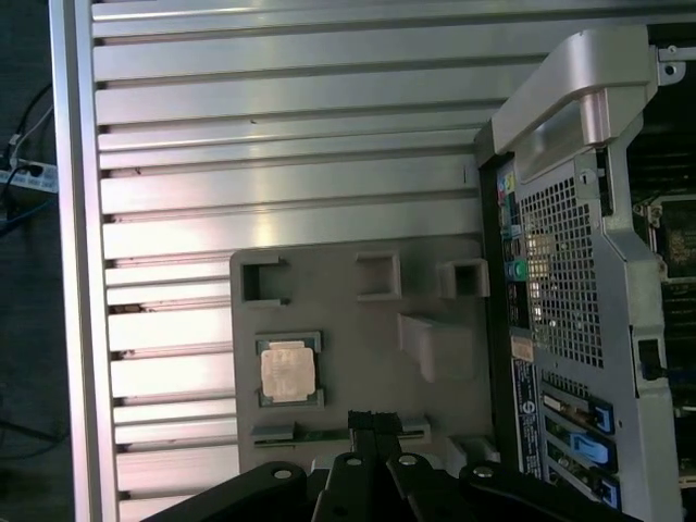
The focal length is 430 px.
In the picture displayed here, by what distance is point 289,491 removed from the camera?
3.97 inches

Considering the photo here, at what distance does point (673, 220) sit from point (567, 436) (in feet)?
0.687

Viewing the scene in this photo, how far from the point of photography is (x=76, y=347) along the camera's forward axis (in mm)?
367

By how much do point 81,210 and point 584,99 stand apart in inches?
15.39

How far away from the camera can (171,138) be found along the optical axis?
1.239ft

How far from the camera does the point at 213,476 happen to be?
36.6 centimetres

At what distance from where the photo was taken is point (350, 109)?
382mm

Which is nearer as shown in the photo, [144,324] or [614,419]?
[614,419]

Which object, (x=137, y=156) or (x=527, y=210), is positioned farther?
(x=137, y=156)

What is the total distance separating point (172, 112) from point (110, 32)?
0.094m

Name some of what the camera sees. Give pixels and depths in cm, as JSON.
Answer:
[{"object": "cpu", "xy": [288, 371], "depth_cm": 35.1}]

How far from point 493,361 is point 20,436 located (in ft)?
4.488

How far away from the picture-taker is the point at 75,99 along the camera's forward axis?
1.242 feet

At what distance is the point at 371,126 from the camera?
382 millimetres

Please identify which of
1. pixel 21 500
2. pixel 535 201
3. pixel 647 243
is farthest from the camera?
pixel 21 500

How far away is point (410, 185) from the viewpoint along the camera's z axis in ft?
1.248

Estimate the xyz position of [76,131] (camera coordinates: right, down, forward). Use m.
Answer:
(-0.240, -0.120, 0.377)

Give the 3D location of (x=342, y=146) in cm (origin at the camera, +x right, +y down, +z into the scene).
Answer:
(-0.5, -10.6, 38.1)
